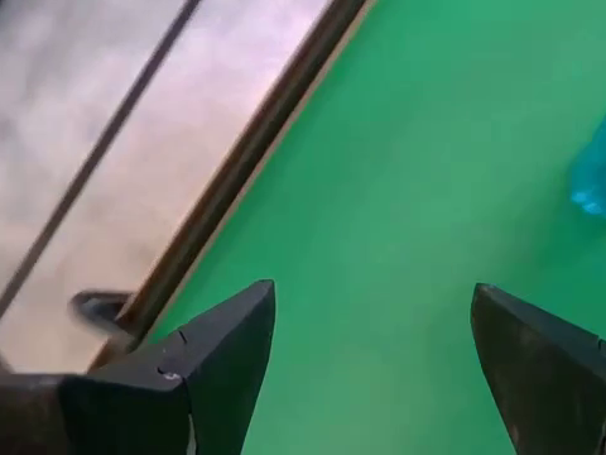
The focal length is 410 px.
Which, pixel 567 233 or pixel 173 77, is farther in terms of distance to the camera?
pixel 173 77

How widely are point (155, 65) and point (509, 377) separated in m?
1.76

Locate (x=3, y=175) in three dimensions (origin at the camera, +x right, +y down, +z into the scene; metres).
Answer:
(-1.248, -0.218, 1.793)

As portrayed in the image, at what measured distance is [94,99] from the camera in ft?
5.55

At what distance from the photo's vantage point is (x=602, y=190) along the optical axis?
9.07 inches

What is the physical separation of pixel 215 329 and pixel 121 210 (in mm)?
1552

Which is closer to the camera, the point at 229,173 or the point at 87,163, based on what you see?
the point at 229,173

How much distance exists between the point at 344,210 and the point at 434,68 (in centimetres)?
13.6

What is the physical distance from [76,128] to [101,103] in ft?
0.47

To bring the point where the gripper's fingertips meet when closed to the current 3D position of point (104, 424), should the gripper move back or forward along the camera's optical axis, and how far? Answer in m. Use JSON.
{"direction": "back", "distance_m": 0.064}

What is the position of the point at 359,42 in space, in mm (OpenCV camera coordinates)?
(50, -162, 355)

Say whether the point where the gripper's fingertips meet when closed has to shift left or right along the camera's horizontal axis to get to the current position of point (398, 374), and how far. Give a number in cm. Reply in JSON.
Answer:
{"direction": "right", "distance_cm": 5.0}

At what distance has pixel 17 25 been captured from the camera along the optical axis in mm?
1999

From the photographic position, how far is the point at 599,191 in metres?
0.23

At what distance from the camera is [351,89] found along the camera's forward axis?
0.35m

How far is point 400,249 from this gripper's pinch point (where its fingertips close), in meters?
0.20

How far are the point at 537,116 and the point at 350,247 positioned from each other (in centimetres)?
16.9

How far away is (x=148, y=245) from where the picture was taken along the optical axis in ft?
4.65

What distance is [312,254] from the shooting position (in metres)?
0.33

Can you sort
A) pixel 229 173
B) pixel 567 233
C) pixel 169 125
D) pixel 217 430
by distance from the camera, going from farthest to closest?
1. pixel 169 125
2. pixel 229 173
3. pixel 567 233
4. pixel 217 430

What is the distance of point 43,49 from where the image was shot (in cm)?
188.5

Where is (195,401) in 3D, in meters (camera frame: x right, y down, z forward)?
(-0.017, 0.028, 0.066)

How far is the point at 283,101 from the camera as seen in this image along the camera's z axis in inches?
14.32

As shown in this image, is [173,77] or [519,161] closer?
[519,161]

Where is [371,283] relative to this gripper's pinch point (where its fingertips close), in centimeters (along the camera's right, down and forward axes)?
(3.4, 2.3, 20.0)

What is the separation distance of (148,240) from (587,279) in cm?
136.4

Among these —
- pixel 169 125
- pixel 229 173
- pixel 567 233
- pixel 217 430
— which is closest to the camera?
pixel 217 430
